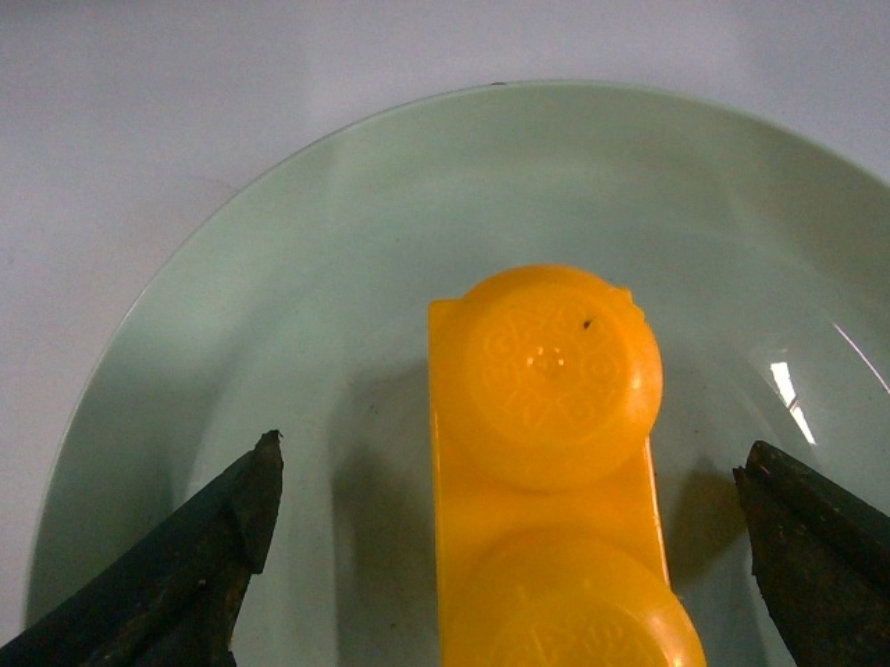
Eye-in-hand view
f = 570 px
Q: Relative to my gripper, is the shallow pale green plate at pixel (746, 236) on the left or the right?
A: From what I can see, right.
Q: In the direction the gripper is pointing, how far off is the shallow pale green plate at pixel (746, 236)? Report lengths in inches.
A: Still 1.5 in.
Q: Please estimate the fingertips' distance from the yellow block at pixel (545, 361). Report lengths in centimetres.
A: 3.6 cm, roughly.
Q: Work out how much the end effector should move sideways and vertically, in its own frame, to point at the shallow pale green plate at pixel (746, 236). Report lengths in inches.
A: Go 2.0 in right and 1.2 in up.
